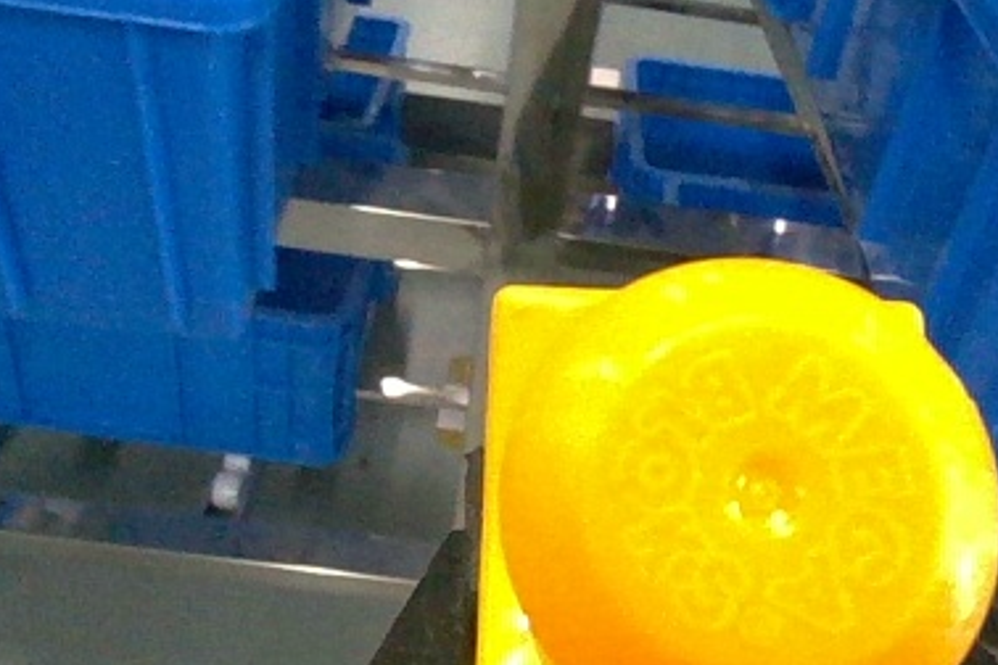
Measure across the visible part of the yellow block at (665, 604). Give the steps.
Actual size ≈ 3.1 cm
Edge pixels: (477, 594), (983, 623)
Apparent size = sqrt((983 - 477)^2 + (623 - 594)^2) = 507 px
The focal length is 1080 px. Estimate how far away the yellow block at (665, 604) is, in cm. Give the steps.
Depth = focal length * actual size / apparent size = 1080 * 3.1 / 507 = 6.6 cm
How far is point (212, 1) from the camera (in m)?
0.345
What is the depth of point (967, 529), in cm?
6.5
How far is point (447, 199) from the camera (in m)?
0.576
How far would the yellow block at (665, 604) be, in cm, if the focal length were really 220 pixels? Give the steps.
Depth = focal length * actual size / apparent size = 220 * 3.1 / 507 = 1.3 cm
